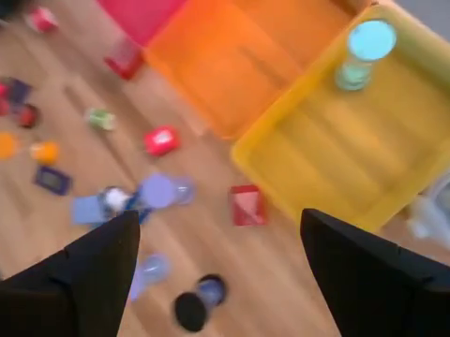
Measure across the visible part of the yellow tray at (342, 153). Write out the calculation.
Actual span: about 19.3 cm
Opposite edges: (309, 68), (428, 183)
Apparent span = sqrt((428 - 309)^2 + (183 - 68)^2) = 165 px
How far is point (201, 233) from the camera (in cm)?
45.9
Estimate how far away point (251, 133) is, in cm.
40.0
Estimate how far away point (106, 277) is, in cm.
7.6
